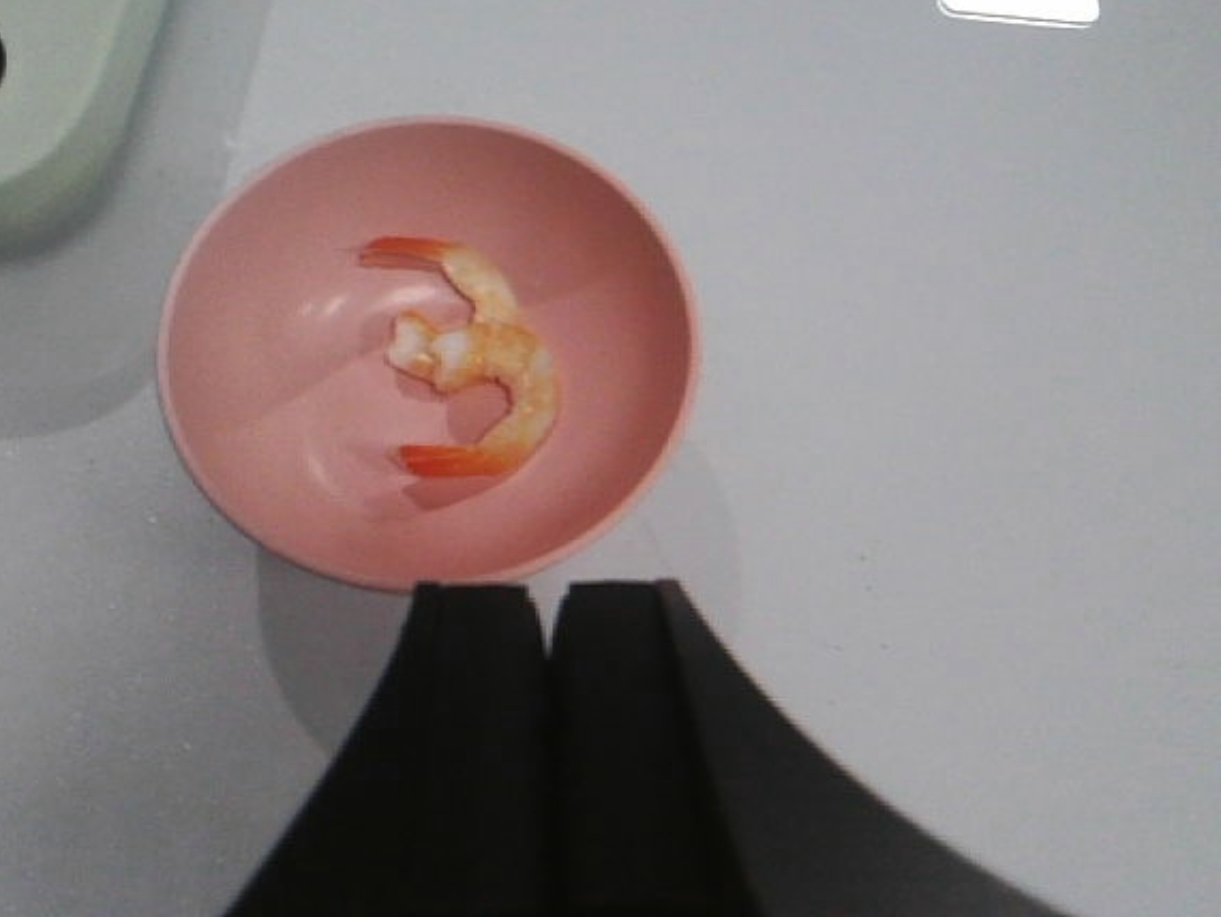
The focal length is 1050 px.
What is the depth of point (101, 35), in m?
0.30
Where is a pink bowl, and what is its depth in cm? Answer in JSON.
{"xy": [290, 412], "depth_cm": 30.5}
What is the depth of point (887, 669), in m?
0.30
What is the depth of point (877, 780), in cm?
28.3
